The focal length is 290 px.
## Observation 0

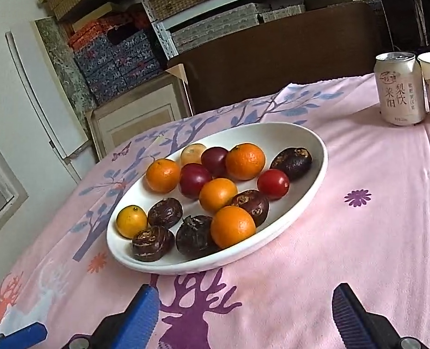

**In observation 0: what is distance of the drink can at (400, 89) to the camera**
28.2 cm

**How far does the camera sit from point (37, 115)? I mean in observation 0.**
127.3 cm

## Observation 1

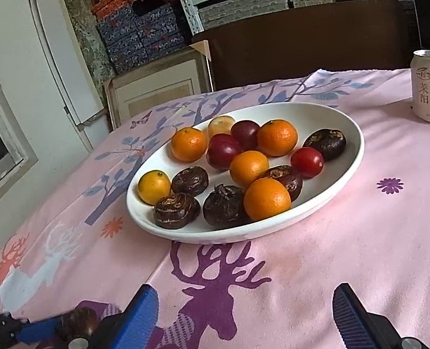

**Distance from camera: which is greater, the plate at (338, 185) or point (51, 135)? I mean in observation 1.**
Point (51, 135)

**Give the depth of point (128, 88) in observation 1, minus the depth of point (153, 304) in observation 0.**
129.9 cm

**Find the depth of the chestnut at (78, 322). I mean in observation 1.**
18.2 cm

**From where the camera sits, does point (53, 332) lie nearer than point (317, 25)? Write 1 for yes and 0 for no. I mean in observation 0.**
1

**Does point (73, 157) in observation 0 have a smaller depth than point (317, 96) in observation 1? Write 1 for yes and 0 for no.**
0

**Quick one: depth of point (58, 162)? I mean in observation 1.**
131.2 cm

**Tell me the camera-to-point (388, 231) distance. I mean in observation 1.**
18.5 cm

